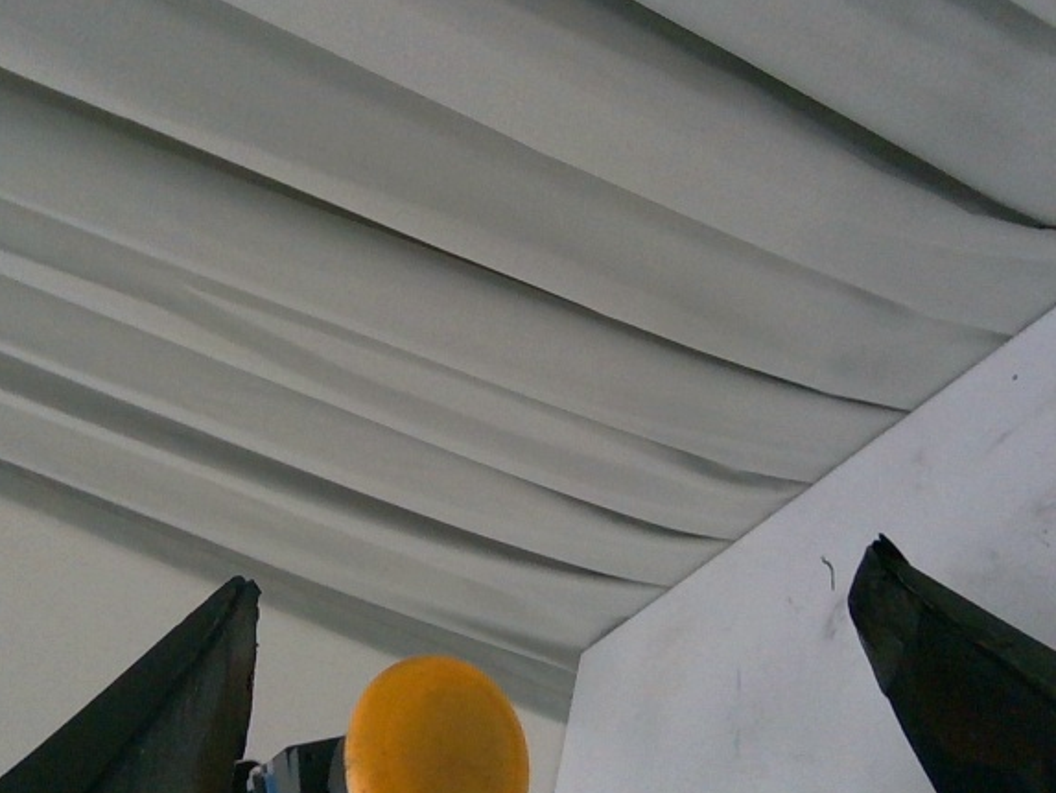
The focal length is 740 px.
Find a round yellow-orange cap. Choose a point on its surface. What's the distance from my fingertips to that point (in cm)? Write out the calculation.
Where the fingertips would meet: pixel (525, 579), depth ≈ 10.0 cm
Round yellow-orange cap: pixel (435, 747), depth ≈ 13.2 cm
Ahead = object depth - fingertip depth = 13.2 - 10.0 = 3.2 cm
Right of the fingertips ≈ -1.4 cm
Down from the fingertips ≈ 3.8 cm
Total distance = √(ahead² + right² + down²) = √(3.2² + (-1.4)² + 3.8²) = 5.2 cm
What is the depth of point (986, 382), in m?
0.456
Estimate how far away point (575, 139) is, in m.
0.365
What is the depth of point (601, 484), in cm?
63.3
